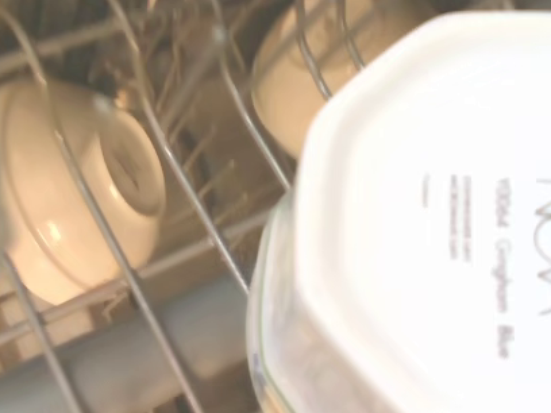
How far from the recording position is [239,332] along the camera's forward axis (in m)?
0.28

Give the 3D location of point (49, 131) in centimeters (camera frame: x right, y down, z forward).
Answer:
(-14.1, -4.7, 50.3)

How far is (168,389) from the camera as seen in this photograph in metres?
0.27

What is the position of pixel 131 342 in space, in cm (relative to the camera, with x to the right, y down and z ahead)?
(-4.8, 4.5, 26.9)

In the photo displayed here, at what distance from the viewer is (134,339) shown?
10.60 inches

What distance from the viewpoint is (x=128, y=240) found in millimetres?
527

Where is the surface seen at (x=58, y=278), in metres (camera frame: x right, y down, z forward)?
(-0.137, 0.046, 0.514)

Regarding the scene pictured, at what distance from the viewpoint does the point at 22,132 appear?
1.628ft

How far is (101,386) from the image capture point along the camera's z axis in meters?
0.26

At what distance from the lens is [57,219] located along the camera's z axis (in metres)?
0.50

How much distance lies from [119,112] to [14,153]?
0.08 metres

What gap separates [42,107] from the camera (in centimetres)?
50.7

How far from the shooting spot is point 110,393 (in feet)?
0.86
